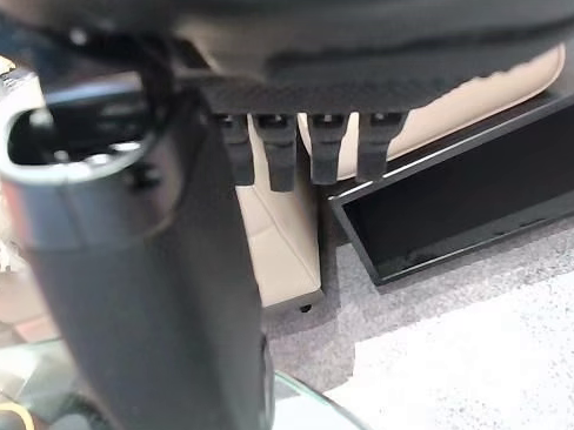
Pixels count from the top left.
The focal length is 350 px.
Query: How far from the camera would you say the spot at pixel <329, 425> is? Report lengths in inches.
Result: 4.9 inches
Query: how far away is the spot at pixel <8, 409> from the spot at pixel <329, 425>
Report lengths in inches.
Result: 9.0 inches
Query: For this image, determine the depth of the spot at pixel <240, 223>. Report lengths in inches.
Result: 2.7 inches
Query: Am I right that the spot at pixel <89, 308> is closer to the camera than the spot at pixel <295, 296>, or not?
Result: yes
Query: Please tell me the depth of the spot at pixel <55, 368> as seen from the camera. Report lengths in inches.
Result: 9.3 inches
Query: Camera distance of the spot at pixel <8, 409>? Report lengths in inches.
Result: 9.1 inches
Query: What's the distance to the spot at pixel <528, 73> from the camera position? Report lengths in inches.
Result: 16.0 inches
